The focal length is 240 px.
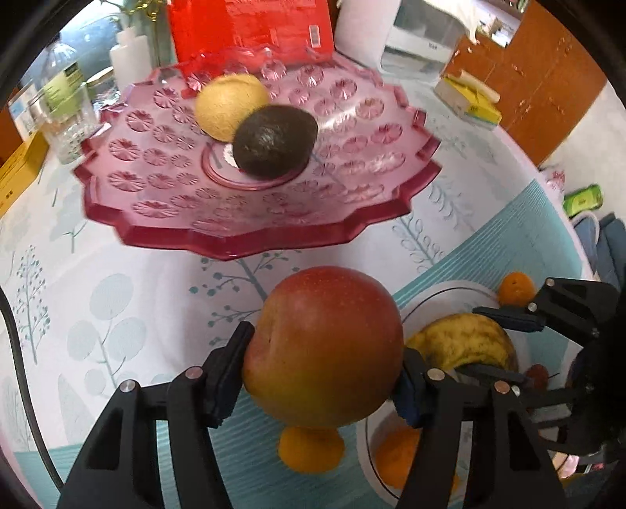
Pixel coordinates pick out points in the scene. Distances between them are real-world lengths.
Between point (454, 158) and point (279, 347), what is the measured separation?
12.80 inches

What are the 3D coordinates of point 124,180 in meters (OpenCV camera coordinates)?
(-0.123, -0.056, 0.116)

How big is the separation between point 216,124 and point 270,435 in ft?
0.744

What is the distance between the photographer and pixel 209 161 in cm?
18.7

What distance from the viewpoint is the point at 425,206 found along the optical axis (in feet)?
0.683

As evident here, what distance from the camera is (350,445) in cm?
11.9

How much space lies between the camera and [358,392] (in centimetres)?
6.9

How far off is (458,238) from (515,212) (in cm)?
16.6

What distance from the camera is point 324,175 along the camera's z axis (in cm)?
18.1

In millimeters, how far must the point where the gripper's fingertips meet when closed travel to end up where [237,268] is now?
64

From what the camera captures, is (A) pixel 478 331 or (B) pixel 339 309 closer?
(B) pixel 339 309

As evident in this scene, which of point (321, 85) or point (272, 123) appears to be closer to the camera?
point (272, 123)

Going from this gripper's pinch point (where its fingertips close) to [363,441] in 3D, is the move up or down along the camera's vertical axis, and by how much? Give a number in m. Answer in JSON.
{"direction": "down", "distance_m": 0.077}

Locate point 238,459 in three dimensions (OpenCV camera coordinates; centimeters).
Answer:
(-4.4, 11.7, 10.5)

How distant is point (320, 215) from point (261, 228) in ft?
0.108

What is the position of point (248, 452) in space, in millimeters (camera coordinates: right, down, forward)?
(-38, 112, 109)

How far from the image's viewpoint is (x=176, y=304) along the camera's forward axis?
137 mm

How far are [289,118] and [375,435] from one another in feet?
0.739

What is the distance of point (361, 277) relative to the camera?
89 mm

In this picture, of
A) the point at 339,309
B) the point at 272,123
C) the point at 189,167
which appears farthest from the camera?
the point at 189,167

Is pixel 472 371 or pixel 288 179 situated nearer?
pixel 472 371

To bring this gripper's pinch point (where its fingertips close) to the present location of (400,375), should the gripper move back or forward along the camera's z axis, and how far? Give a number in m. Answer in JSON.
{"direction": "back", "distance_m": 0.050}

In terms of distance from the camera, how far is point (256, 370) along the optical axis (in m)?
0.076

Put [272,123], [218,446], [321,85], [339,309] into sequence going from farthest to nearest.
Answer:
[321,85] → [272,123] → [218,446] → [339,309]

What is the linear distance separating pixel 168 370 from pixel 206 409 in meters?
0.081

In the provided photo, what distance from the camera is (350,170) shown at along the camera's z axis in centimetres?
17.1

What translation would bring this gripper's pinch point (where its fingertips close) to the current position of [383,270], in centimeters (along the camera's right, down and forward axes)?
(5.3, -3.1, 4.1)
